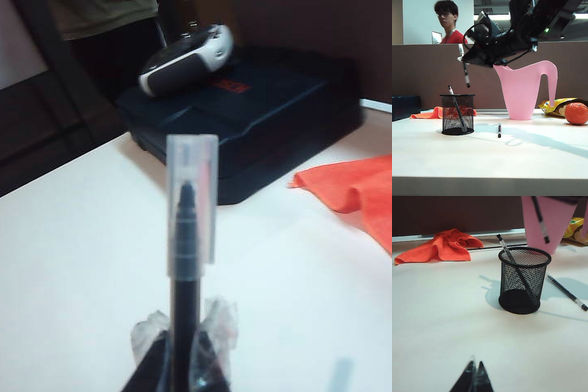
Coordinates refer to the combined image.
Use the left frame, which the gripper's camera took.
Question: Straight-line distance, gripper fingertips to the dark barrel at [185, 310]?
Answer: 0.8 centimeters

